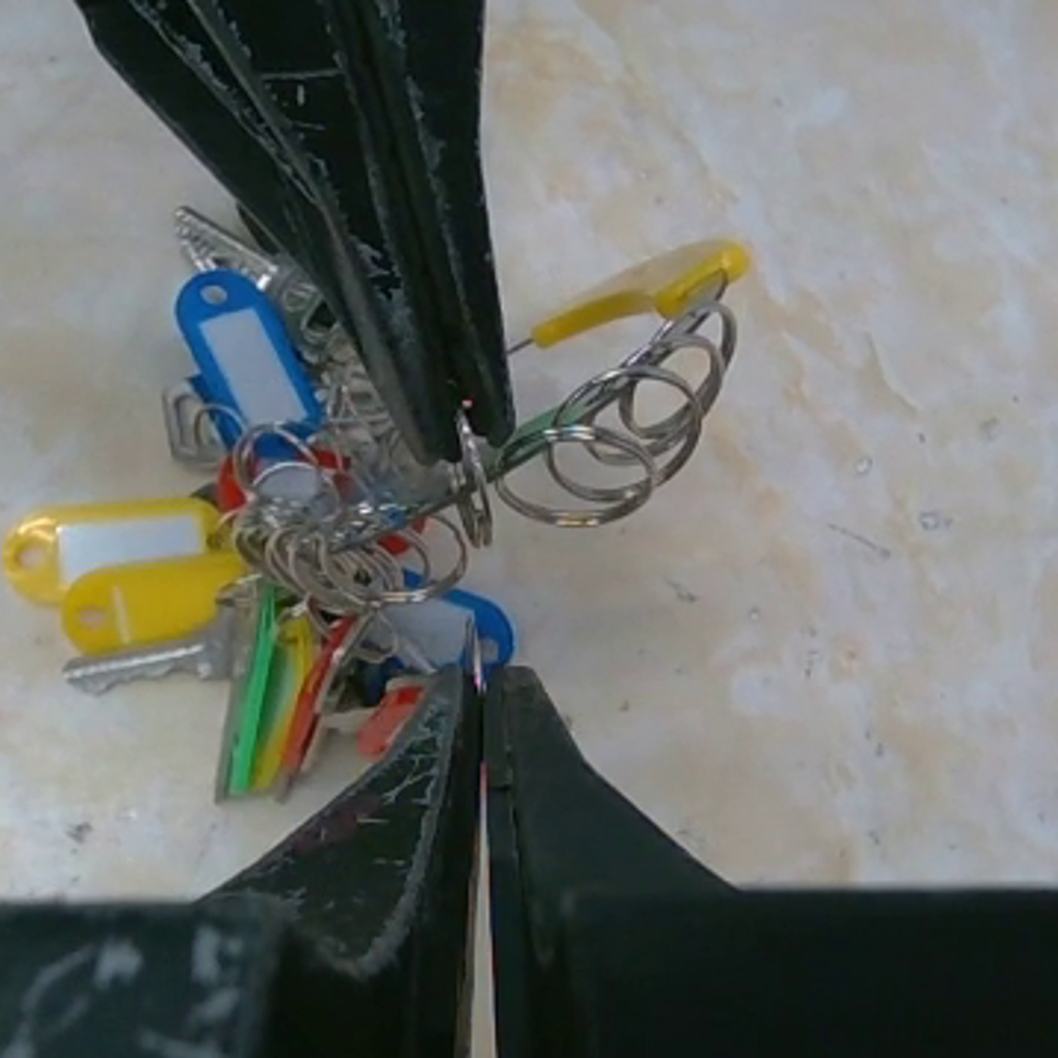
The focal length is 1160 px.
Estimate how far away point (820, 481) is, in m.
0.31
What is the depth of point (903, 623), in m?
0.31
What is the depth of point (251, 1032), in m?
0.03
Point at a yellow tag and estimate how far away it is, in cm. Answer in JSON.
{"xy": [60, 543], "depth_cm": 24.8}
